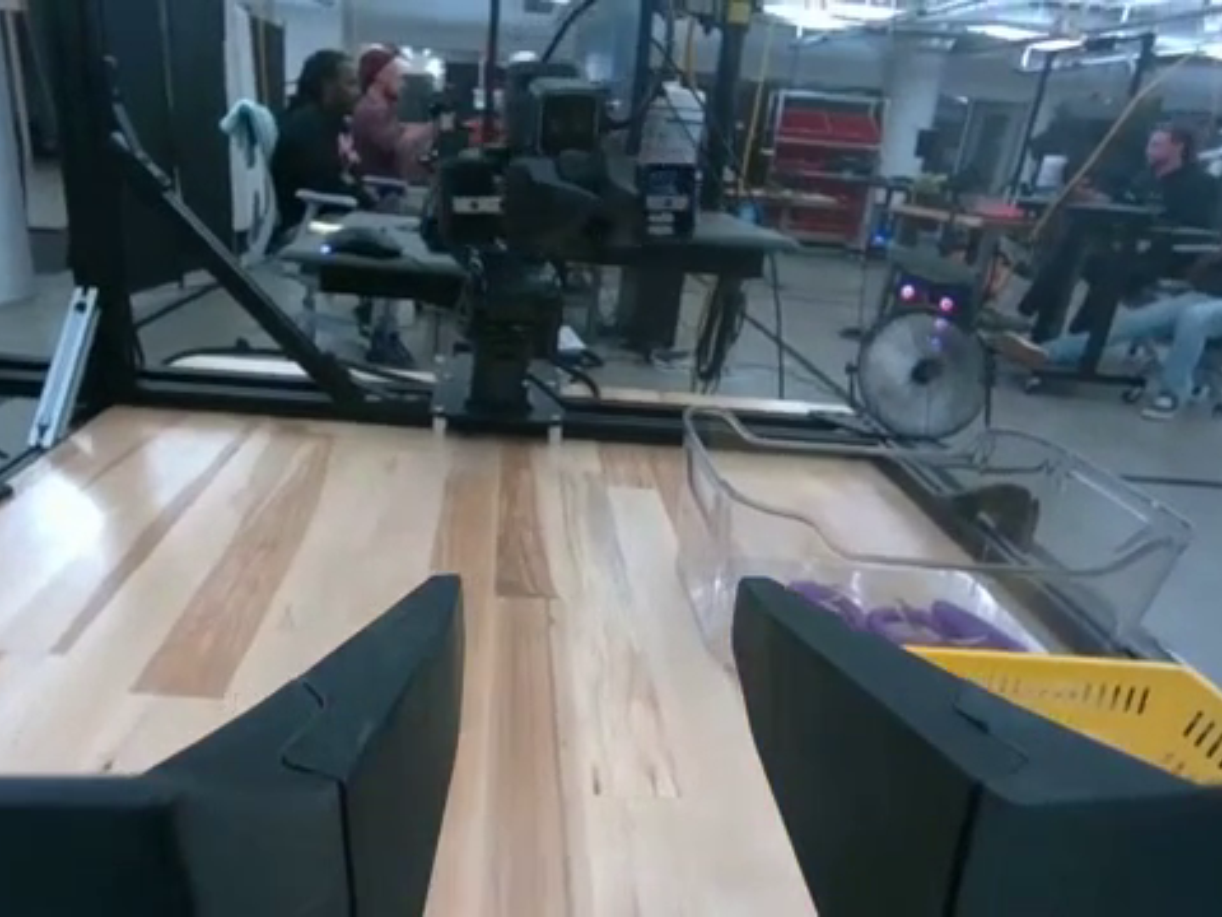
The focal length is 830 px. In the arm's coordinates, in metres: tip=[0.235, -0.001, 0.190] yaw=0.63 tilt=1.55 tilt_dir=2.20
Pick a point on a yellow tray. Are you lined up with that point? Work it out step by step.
Yellow tray: pixel (1149, 709)
Spot straight below the gripper: below the picture
Gap right in the picture ≈ 0.312 m
Gap up in the picture ≈ 0.231 m
Picture right, in the arm's axes = (cos(yaw), sin(yaw)) = (cos(0.63), sin(0.63)) = (0.808, 0.589)
Picture up, in the arm's axes = (-sin(yaw), cos(yaw)) = (-0.589, 0.808)
Move = gap right × picture right + gap up × picture up = 0.312 × (0.808, 0.589) + 0.231 × (-0.589, 0.808) = (0.116, 0.370) m
Goal = tip + move = (0.235, -0.001) + (0.116, 0.370) = (0.351, 0.369) m
Distance to move = √(0.116² + 0.370²) = 0.388 m
Lined up (within 0.02 m)? 0.388 ≥ 0.02, so no
